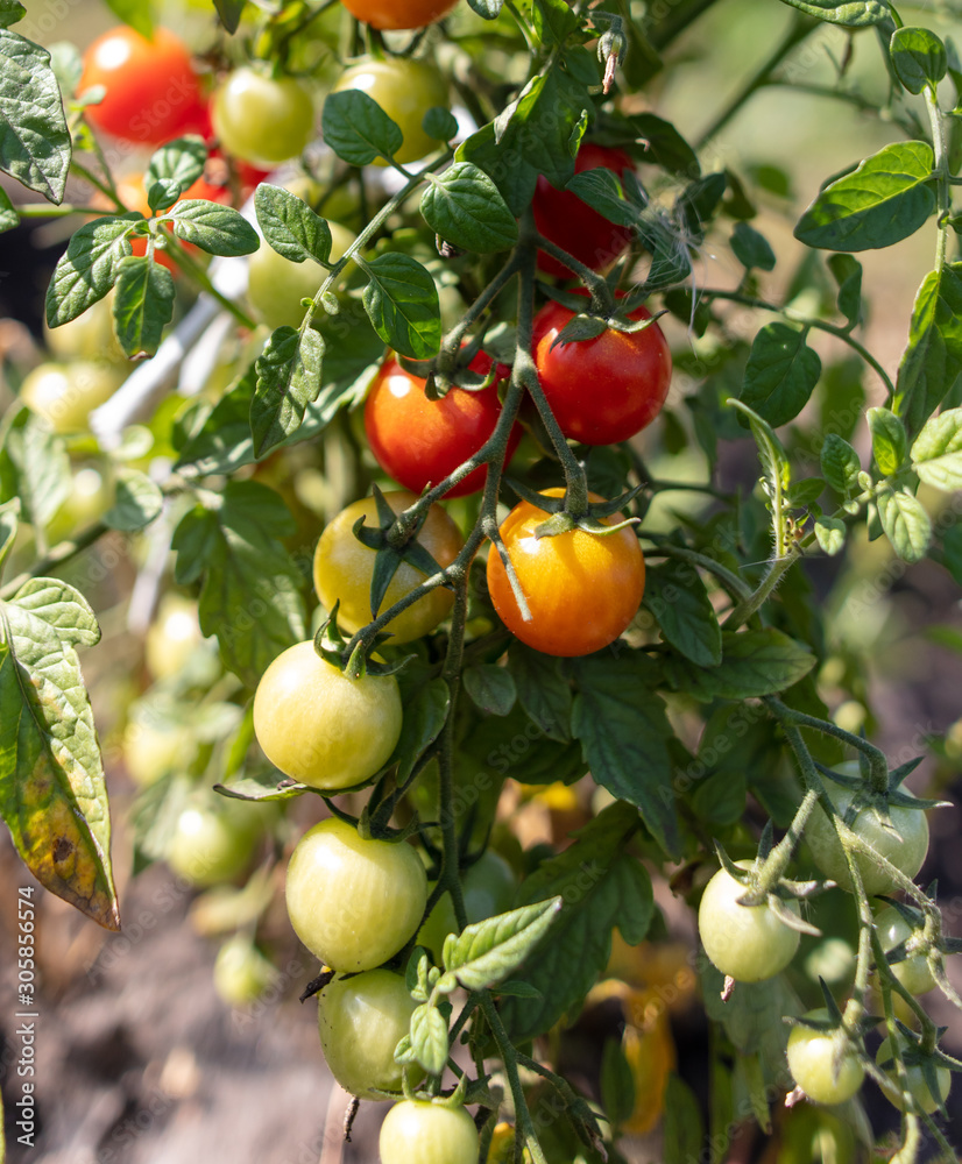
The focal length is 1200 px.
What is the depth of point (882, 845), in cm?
23.7
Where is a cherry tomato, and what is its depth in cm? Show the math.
Pixel: (567, 582)
Endpoints: (489, 552), (637, 610)
Apparent size = sqrt((637 - 489)^2 + (610 - 552)^2) = 159 px
Real size ≈ 3.1 cm
Depth = focal length * real size / apparent size = 1200 * 3.1 / 159 = 23.4 cm
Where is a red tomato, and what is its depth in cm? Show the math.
Pixel: (431, 427)
Endpoints: (365, 424), (520, 432)
Apparent size = sqrt((520 - 365)^2 + (432 - 424)^2) = 155 px
Real size ≈ 3.3 cm
Depth = focal length * real size / apparent size = 1200 * 3.3 / 155 = 25.5 cm
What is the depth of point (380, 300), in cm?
22.9
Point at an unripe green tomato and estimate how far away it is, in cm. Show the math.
Pixel: (325, 719)
Endpoints: (257, 686), (390, 752)
Apparent size = sqrt((390 - 257)^2 + (752 - 686)^2) = 148 px
Real size ≈ 2.9 cm
Depth = focal length * real size / apparent size = 1200 * 2.9 / 148 = 23.5 cm
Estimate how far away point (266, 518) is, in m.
0.297
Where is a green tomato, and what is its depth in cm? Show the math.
Pixel: (353, 895)
Endpoints: (311, 829), (391, 957)
Apparent size = sqrt((391 - 311)^2 + (957 - 829)^2) = 151 px
Real size ≈ 3.0 cm
Depth = focal length * real size / apparent size = 1200 * 3.0 / 151 = 23.8 cm
